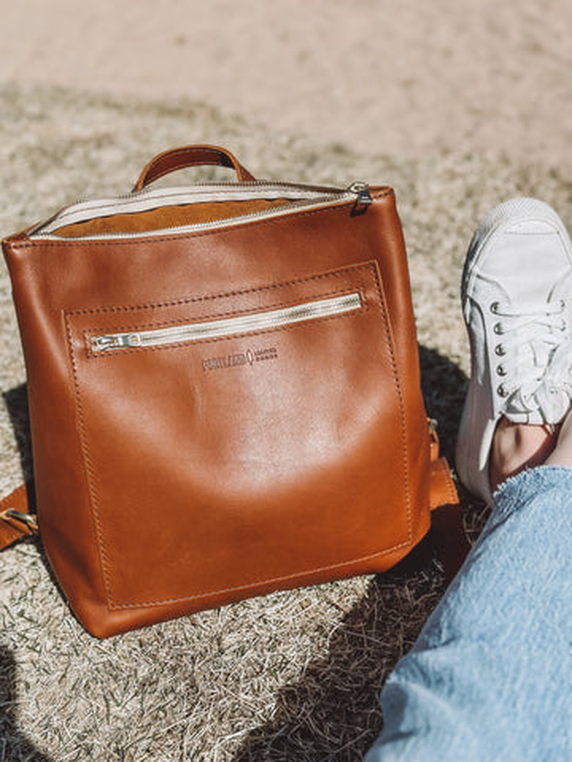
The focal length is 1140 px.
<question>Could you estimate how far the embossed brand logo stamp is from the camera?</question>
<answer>0.870 m or so.</answer>
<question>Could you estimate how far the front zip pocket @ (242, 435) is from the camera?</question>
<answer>0.868 m or so.</answer>
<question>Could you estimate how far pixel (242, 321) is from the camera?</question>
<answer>0.872 m or so.</answer>
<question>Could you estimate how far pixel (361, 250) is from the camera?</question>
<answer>0.889 m or so.</answer>
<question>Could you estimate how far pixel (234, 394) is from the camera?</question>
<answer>0.868 m or so.</answer>
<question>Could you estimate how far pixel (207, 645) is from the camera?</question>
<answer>0.941 m or so.</answer>
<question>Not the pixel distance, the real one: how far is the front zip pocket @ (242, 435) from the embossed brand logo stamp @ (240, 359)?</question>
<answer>The distance is about 0.058 m.</answer>
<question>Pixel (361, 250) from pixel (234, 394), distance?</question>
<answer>They're about 0.151 m apart.</answer>
